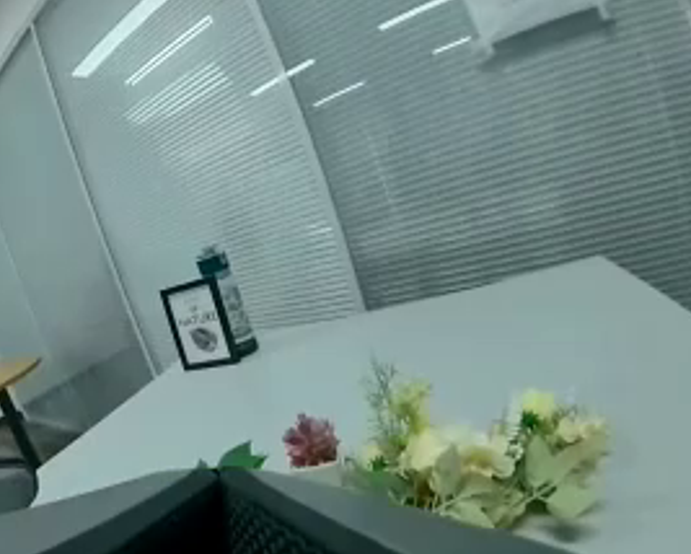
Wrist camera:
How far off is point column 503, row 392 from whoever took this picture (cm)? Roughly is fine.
48
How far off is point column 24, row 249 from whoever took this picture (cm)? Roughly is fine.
185
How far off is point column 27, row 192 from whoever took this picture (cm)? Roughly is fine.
169
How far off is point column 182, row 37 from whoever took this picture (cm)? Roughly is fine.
114
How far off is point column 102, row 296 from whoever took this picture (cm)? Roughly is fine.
168
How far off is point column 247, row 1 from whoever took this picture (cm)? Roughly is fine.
104
